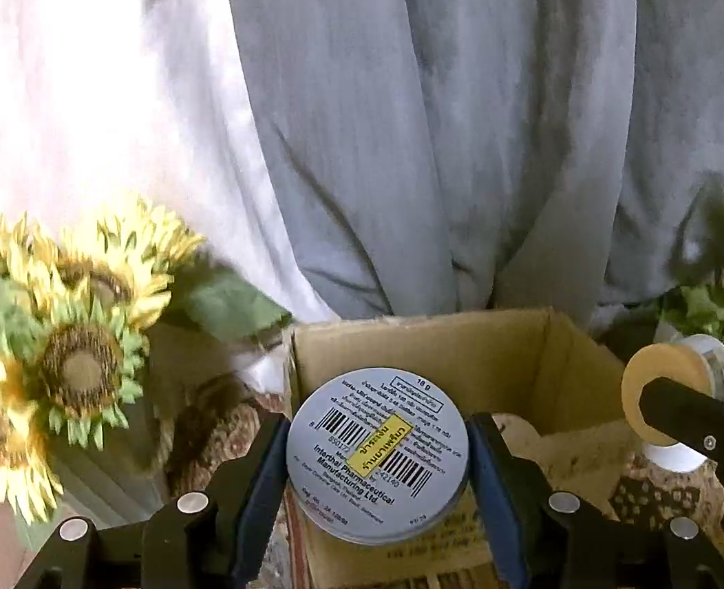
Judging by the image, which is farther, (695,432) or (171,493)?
(171,493)

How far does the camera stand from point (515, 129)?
331 millimetres

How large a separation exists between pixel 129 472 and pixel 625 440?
0.338 meters

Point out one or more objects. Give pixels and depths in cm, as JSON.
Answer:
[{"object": "round silver tin", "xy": [376, 454], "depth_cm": 9.9}, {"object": "jar", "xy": [652, 366], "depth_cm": 12.6}]

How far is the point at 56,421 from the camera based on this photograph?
0.151 m

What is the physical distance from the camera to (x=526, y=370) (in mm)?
365

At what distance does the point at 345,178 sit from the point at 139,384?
0.716 ft

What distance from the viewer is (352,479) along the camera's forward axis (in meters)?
0.095

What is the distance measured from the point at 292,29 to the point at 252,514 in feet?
1.020

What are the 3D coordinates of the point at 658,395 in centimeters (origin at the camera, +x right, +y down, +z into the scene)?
(10.4, 3.4, 11.8)

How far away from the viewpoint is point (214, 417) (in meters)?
0.412

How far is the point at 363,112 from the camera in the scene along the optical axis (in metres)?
0.282

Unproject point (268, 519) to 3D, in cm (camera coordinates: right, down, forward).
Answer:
(-2.1, 4.9, 8.2)

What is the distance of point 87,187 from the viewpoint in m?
0.299

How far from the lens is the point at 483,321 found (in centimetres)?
33.6

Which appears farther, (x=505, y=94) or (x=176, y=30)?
(x=505, y=94)

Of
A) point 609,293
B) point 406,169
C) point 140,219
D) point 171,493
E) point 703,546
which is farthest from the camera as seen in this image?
point 609,293

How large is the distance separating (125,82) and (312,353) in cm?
26.1
